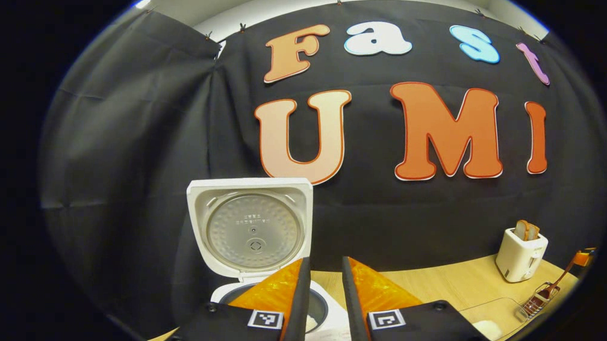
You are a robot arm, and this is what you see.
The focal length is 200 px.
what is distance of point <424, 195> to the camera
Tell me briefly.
Looks like 45.2 centimetres.
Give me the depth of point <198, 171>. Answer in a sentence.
That's 71.0 centimetres.
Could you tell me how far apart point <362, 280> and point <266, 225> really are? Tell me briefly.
roughly 29.4 centimetres
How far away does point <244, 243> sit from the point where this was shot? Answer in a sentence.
Its depth is about 35.8 centimetres.
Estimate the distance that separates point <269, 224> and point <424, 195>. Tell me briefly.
Roughly 41.3 centimetres.
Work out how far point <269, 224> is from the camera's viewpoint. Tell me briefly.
Approximately 36.7 centimetres.
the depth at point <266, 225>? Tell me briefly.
About 36.6 centimetres.
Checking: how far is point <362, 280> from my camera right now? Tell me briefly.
Maybe 9.8 centimetres.
